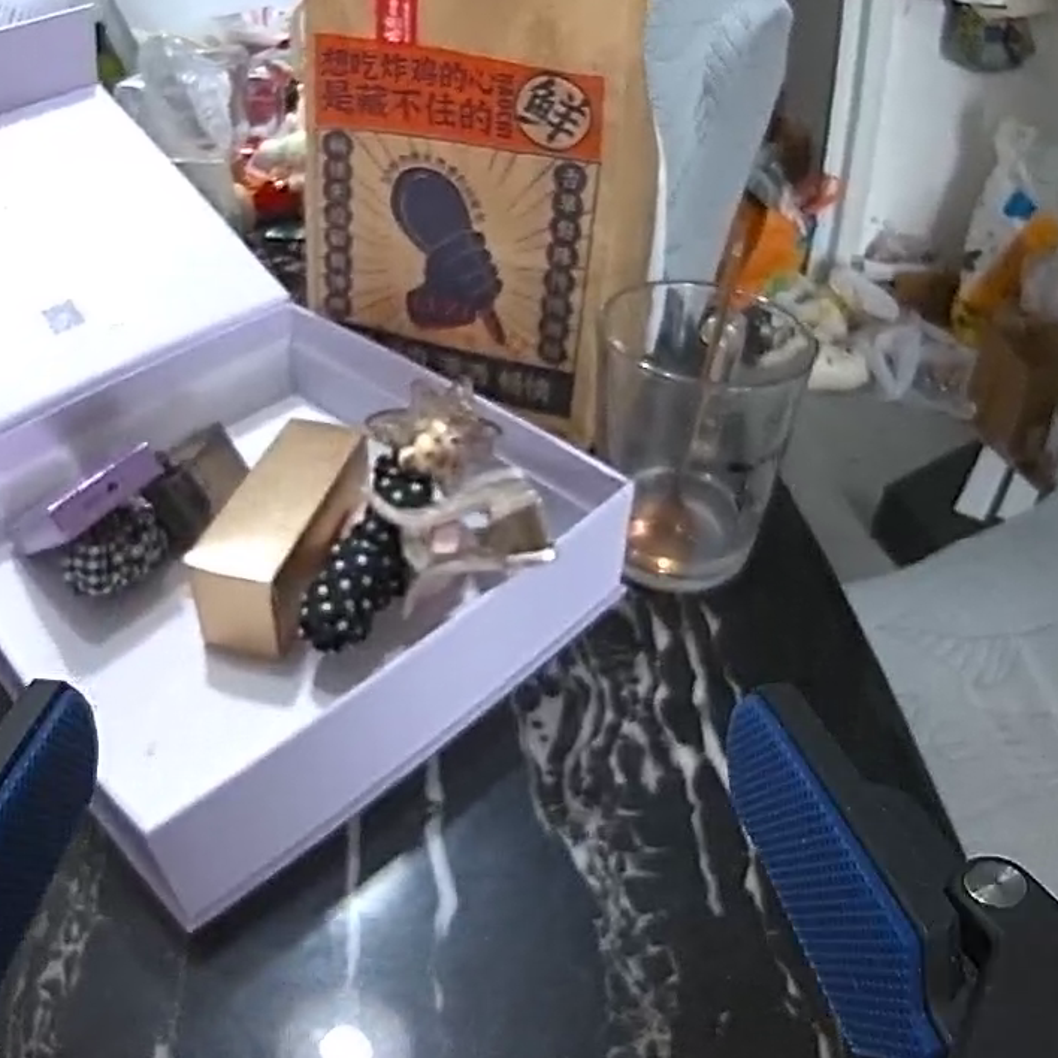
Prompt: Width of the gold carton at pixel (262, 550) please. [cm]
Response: Around 4.4 centimetres

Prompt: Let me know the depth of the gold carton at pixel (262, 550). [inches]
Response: Around 13.1 inches

